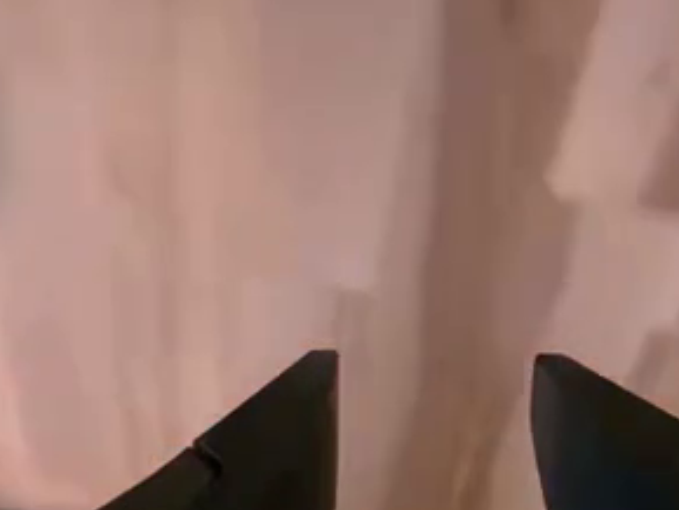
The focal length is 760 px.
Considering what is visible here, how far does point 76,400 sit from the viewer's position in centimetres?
30.3

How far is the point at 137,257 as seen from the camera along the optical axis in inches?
10.12

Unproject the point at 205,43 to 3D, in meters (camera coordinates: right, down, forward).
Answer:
(-0.036, -0.058, 0.211)

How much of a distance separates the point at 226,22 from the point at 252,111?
0.026 meters

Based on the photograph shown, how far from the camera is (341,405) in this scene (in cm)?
27.7

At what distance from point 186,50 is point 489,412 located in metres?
0.156

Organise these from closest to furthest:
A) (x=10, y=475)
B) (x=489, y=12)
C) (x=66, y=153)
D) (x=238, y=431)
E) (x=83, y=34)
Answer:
(x=238, y=431) < (x=489, y=12) < (x=83, y=34) < (x=66, y=153) < (x=10, y=475)

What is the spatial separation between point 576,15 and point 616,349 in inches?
4.30

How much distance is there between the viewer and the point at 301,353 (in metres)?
0.267

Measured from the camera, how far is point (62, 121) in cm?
23.4

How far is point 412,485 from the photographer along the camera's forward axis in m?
0.294

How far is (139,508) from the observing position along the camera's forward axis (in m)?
0.064

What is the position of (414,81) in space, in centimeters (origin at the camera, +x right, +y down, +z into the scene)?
(2.0, -4.7, 20.5)

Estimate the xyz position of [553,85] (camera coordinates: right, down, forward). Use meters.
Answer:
(0.056, -0.045, 0.198)

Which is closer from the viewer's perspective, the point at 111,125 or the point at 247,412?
the point at 247,412

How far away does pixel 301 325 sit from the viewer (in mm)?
260

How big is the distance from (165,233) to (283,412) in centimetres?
17.4

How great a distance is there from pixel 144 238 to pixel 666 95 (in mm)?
163

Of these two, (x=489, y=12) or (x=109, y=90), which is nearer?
(x=489, y=12)

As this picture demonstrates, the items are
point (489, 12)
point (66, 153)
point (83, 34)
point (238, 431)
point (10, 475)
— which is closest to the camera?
point (238, 431)

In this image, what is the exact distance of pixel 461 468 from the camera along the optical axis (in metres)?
0.284

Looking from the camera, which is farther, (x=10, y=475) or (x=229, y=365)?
(x=10, y=475)

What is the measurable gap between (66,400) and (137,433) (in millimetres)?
30
